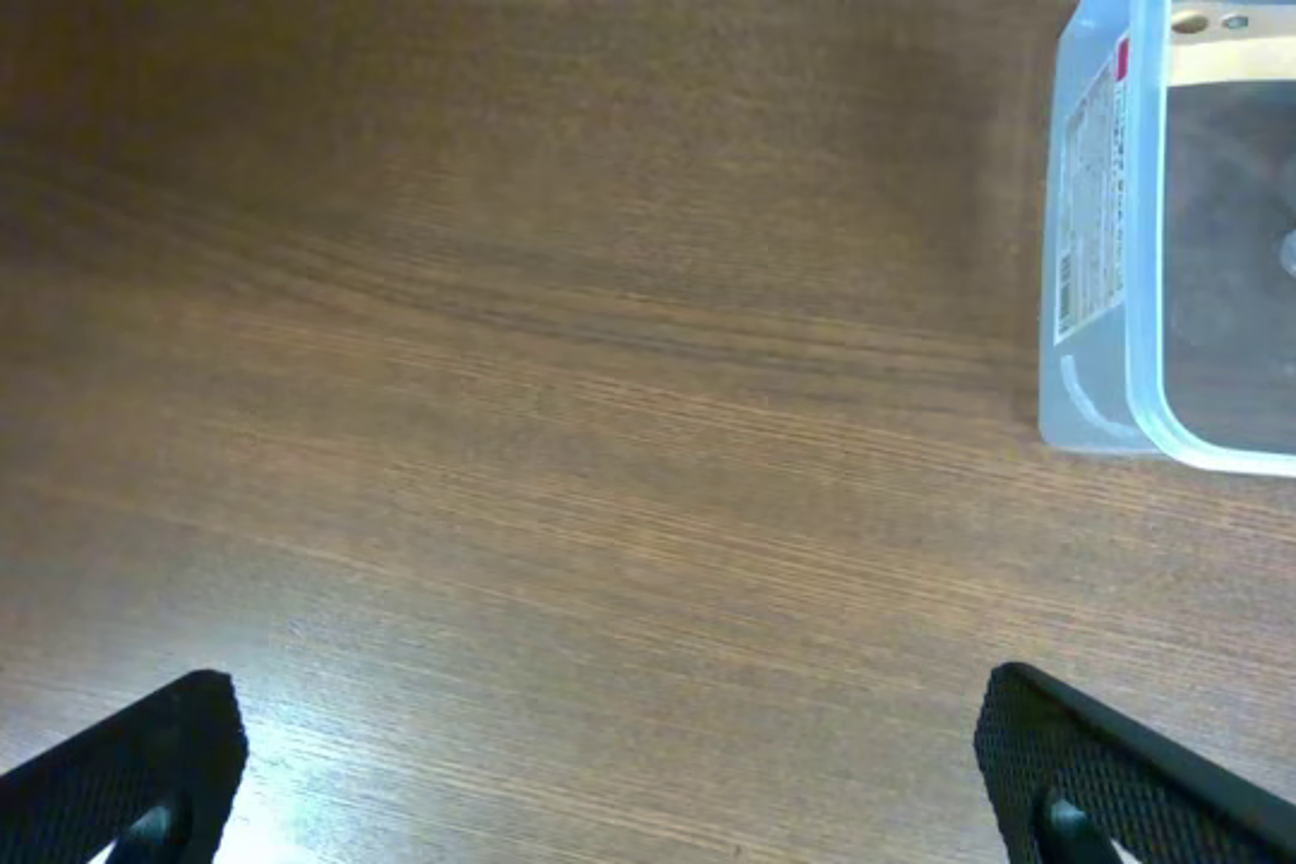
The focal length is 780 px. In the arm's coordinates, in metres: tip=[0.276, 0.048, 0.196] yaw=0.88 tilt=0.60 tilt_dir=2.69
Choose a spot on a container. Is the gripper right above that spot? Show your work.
Container: at (1215, 176)
Where the gripper would land: (699, 587)
Offset right in the image: about 0.190 m
Offset up in the image: about 0.152 m
Image right, in the arm's axes = (cos(yaw), sin(yaw)) = (cos(0.88), sin(0.88)) = (0.637, 0.771)
Image up, in the arm's axes = (-sin(yaw), cos(yaw)) = (-0.771, 0.637)
Move = offset right * image right + offset up * image up = 0.190 * (0.637, 0.771) + 0.152 * (-0.771, 0.637) = (0.004, 0.243) m
Goal = tip + move = (0.276, 0.048) + (0.004, 0.243) = (0.280, 0.291) m
Length of the move = sqrt(0.004^2 + 0.243^2) = 0.243 m
Lined up (within 0.02 m)? 0.243 >= 0.02, so no
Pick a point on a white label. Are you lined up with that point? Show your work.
White label: at (1090, 279)
Where the gripper would land: (699, 587)
Offset right in the image: about 0.120 m
Offset up in the image: about 0.097 m
Image right, in the arm's axes = (cos(yaw), sin(yaw)) = (cos(0.88), sin(0.88)) = (0.637, 0.771)
Image up, in the arm's axes = (-sin(yaw), cos(yaw)) = (-0.771, 0.637)
Move = offset right * image right + offset up * image up = 0.120 * (0.637, 0.771) + 0.097 * (-0.771, 0.637) = (0.002, 0.154) m
Goal = tip + move = (0.276, 0.048) + (0.002, 0.154) = (0.278, 0.202) m
Length of the move = sqrt(0.002^2 + 0.154^2) = 0.154 m
Lined up (within 0.02 m)? 0.154 >= 0.02, so no
